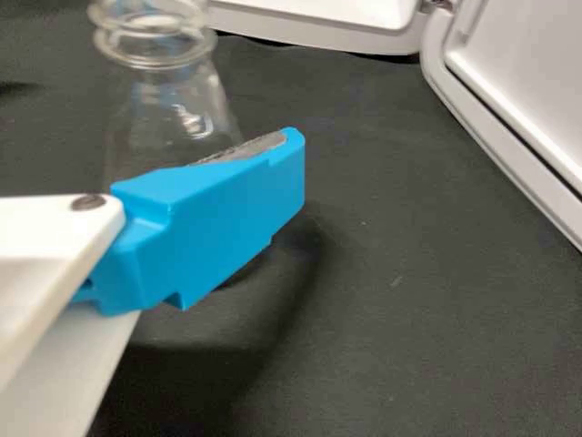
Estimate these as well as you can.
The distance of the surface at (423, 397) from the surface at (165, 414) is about eleven centimetres.
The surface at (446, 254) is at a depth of twenty-two centimetres.
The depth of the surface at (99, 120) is twenty-seven centimetres.
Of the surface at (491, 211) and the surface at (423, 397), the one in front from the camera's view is the surface at (423, 397).
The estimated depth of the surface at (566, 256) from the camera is twenty-two centimetres.
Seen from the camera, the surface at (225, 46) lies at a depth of thirty-four centimetres.
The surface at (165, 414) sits sixteen centimetres from the camera.
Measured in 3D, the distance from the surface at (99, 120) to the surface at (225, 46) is thirteen centimetres.
